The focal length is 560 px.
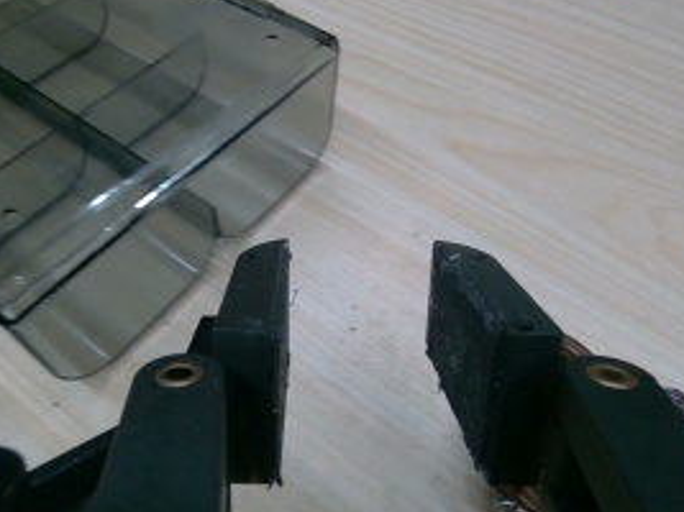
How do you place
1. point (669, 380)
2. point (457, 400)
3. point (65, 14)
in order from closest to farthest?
point (457, 400), point (669, 380), point (65, 14)

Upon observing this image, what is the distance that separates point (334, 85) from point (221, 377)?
13.3 cm

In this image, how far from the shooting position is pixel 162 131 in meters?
0.209

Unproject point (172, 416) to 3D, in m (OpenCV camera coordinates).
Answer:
(-0.019, 0.018, 0.061)

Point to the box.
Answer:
(24, 111)

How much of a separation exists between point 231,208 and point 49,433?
80 mm

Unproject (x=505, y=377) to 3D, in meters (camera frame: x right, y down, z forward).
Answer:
(0.021, 0.016, 0.075)

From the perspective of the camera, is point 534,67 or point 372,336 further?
point 534,67

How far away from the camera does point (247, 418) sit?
0.076 metres

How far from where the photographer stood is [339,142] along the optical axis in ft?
0.702

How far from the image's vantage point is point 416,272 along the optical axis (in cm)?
18.2

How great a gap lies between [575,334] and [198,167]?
0.398ft

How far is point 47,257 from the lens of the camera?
0.120 meters

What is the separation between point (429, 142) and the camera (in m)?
0.217

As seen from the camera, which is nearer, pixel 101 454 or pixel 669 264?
pixel 101 454

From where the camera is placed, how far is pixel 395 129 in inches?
8.66

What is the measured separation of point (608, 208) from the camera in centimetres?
20.3

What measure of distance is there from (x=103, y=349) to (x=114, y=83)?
4.93 inches
